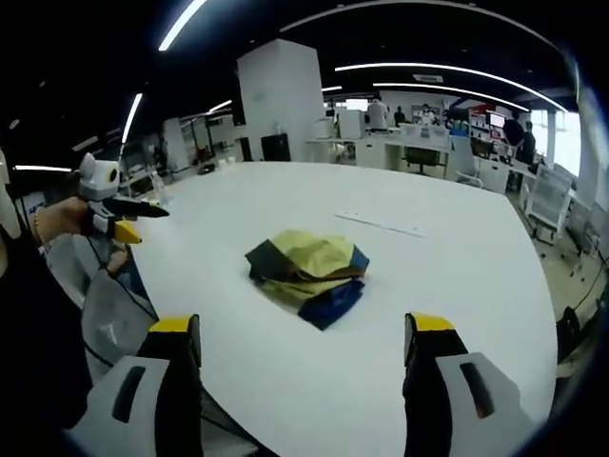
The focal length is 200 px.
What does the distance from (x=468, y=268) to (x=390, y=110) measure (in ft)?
21.756

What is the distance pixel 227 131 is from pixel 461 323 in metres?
6.349

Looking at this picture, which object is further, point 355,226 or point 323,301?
point 355,226

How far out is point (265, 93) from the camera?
272.1 centimetres

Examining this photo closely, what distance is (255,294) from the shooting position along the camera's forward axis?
0.394m

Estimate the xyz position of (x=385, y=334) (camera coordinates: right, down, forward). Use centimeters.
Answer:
(13.8, 17.3, 27.6)

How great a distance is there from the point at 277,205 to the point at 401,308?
588 millimetres

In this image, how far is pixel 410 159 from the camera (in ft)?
8.966

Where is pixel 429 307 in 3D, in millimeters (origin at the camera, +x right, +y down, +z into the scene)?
(238, 146, 299)

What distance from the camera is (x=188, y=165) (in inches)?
200.95

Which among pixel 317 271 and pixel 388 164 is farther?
pixel 388 164

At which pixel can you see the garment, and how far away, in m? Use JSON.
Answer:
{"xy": [309, 271], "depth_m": 0.368}

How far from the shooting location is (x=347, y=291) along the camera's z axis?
0.342 metres

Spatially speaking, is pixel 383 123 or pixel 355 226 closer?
pixel 355 226

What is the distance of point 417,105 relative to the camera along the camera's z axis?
180.38 inches

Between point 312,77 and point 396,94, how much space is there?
3762 mm

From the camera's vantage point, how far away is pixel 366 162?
7.605ft

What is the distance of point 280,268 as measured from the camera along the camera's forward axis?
358mm
